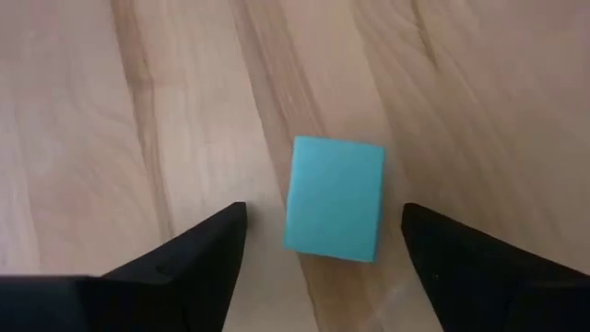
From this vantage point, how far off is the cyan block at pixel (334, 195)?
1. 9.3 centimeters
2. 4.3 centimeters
1
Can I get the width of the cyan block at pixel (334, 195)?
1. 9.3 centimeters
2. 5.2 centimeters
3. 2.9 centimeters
3
